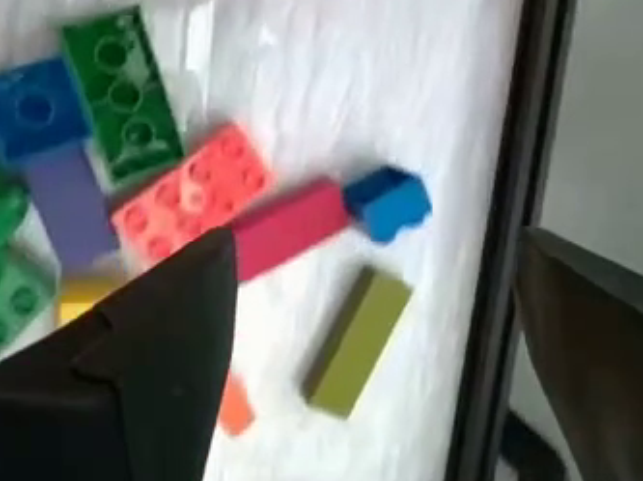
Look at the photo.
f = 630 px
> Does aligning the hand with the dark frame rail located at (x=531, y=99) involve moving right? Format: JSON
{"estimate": true}
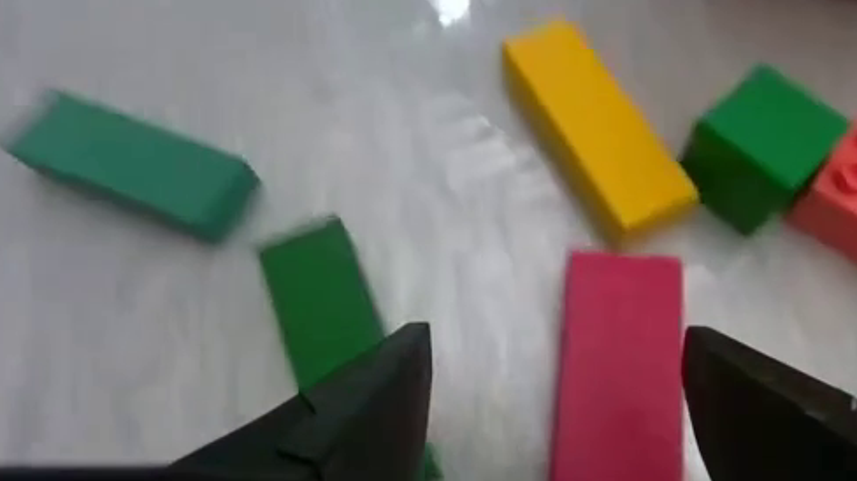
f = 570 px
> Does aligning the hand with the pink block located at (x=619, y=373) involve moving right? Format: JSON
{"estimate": true}
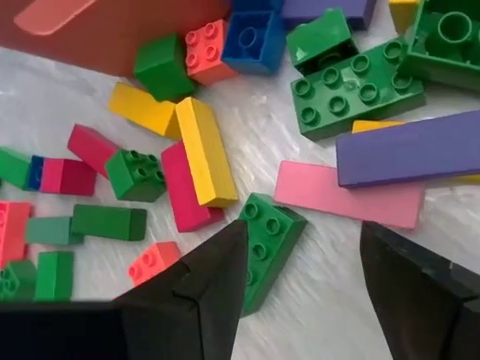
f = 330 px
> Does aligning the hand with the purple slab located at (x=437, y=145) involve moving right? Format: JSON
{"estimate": true}
